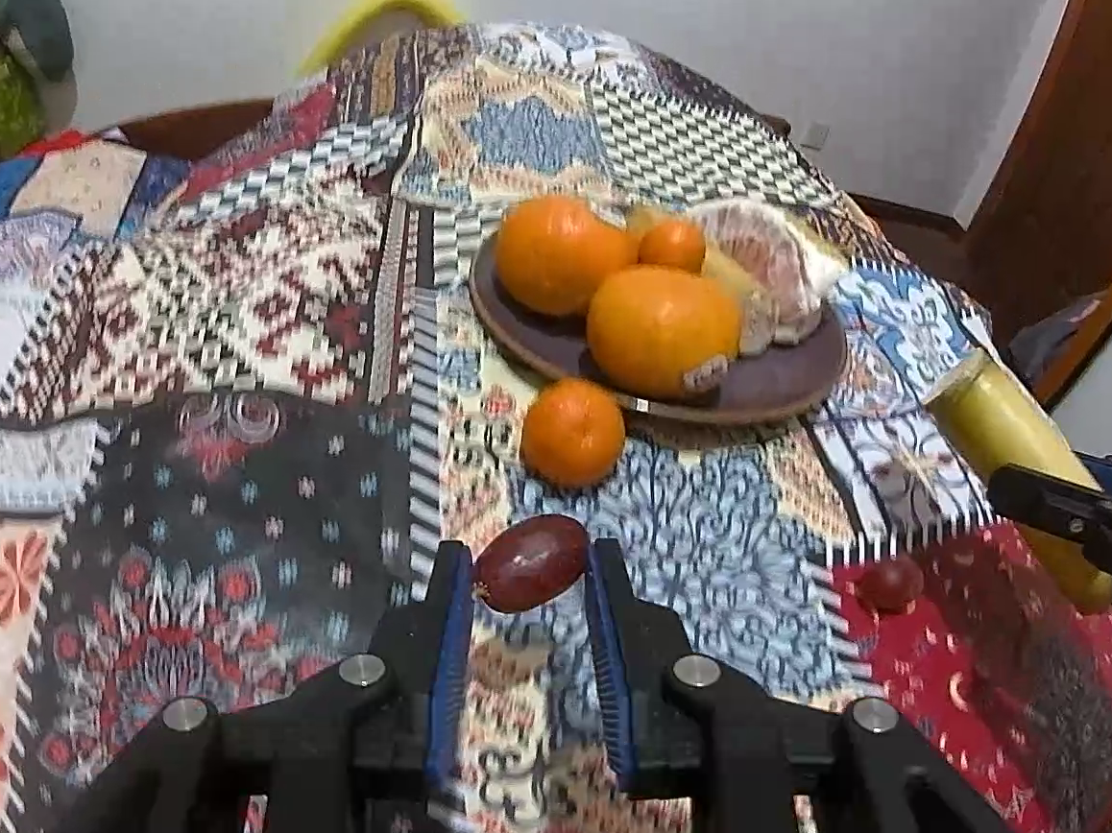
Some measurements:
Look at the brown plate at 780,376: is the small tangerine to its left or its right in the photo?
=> Left.
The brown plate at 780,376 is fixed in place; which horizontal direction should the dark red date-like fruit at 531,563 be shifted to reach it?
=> Right.
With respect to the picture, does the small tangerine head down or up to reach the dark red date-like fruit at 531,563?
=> Down.
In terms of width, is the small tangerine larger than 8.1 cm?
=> No.
